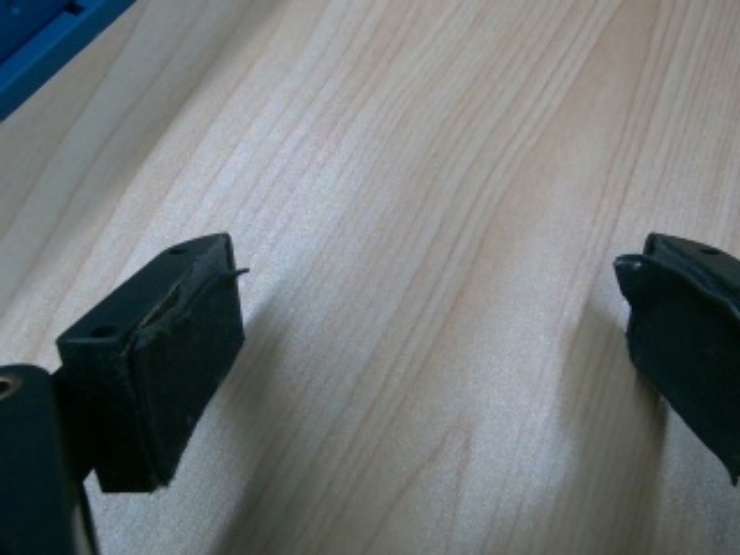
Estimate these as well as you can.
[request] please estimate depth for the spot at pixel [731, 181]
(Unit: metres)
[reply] I'd estimate 0.114 metres.
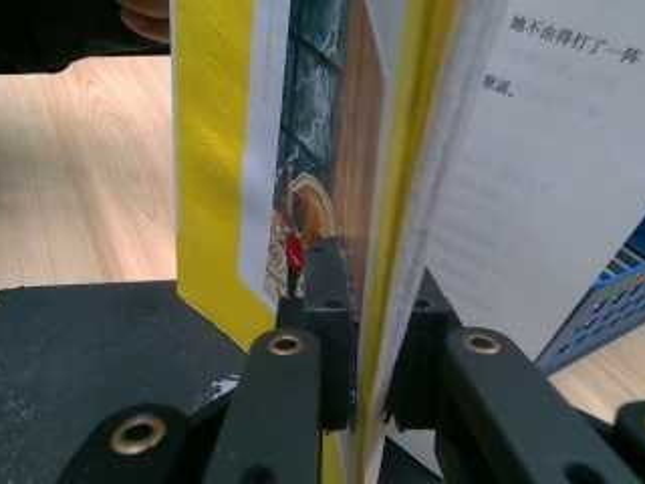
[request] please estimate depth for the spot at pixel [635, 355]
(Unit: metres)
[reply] I'd estimate 0.289 metres.
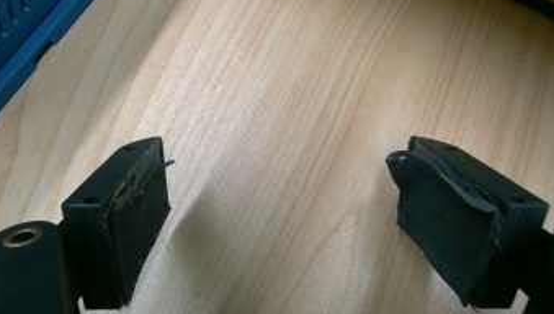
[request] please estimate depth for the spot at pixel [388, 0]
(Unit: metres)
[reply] I'd estimate 0.139 metres.
